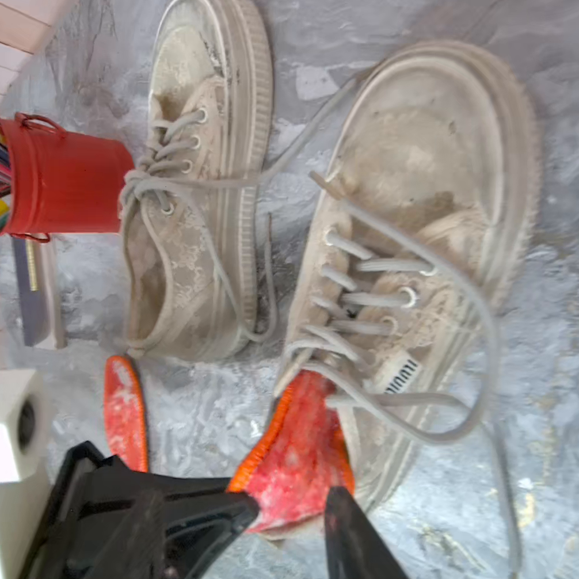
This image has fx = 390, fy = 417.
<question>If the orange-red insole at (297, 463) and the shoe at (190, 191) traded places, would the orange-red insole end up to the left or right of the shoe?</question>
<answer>left</answer>
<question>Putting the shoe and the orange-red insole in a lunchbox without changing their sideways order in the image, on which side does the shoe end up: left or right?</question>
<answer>left</answer>
